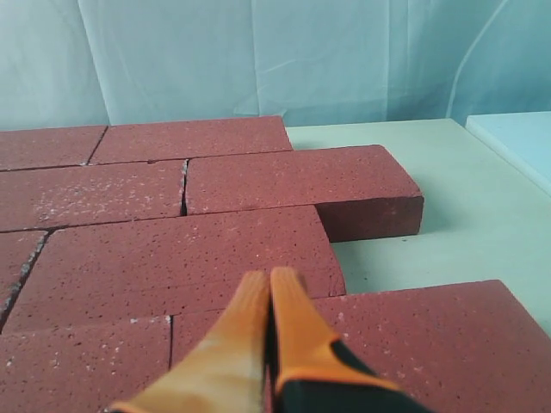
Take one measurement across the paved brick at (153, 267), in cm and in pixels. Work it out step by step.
Actual size ≈ 23.5 cm
Edge pixels: (28, 281), (332, 249)
Size in pixels = sqrt((332 - 28)^2 + (281 - 249)^2) = 306 px
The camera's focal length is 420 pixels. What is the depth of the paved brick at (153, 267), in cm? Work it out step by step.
Distance = focal length * actual size / size in pixels = 420 * 23.5 / 306 = 32.3 cm
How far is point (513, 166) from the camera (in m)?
0.570
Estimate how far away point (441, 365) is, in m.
0.249
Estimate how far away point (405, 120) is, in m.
0.754
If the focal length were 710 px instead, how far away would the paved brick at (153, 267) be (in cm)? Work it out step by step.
Distance = focal length * actual size / size in pixels = 710 * 23.5 / 306 = 54.5 cm
